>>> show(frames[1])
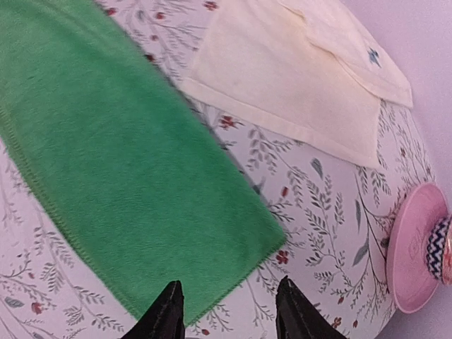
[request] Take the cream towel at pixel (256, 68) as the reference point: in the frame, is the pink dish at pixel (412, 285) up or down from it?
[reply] down
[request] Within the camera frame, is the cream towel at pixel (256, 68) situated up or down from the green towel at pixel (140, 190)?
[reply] up
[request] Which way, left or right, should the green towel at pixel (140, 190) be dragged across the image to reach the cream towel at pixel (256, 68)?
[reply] right
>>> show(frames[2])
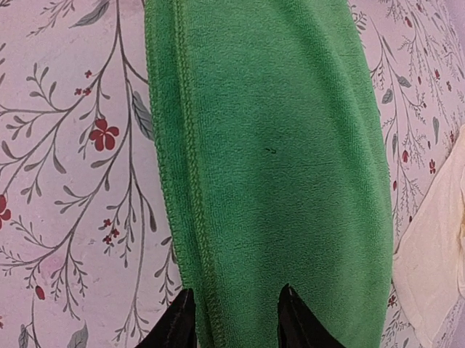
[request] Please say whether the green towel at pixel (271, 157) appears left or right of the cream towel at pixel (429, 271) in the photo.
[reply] left
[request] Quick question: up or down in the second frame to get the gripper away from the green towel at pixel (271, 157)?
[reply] down
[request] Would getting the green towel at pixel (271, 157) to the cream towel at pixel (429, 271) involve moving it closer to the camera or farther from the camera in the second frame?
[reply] farther
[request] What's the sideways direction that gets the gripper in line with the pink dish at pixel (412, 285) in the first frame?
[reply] right
